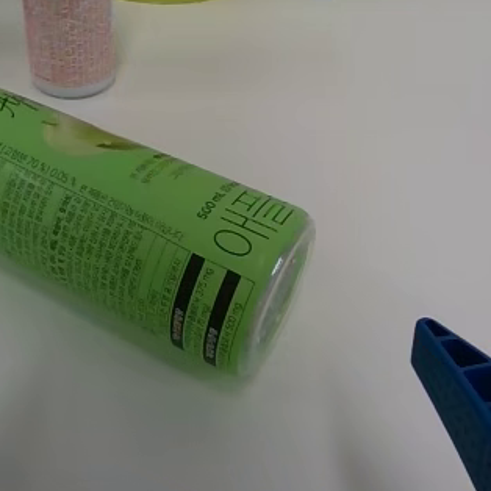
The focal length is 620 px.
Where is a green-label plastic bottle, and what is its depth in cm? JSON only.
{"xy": [215, 269], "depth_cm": 19.7}
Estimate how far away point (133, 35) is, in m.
0.447
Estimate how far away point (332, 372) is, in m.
0.233
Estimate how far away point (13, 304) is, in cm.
25.0
